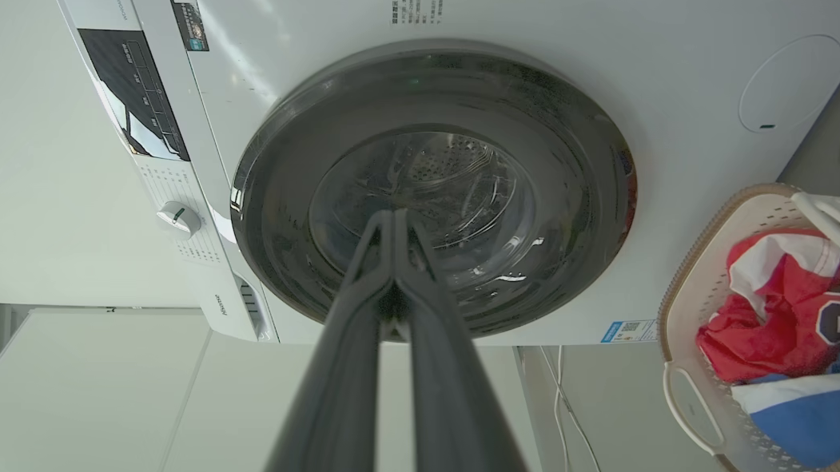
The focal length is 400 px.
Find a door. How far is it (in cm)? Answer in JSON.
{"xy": [440, 189], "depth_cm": 53.7}
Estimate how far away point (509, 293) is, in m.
0.581
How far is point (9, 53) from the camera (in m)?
1.007
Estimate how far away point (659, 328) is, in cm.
53.6
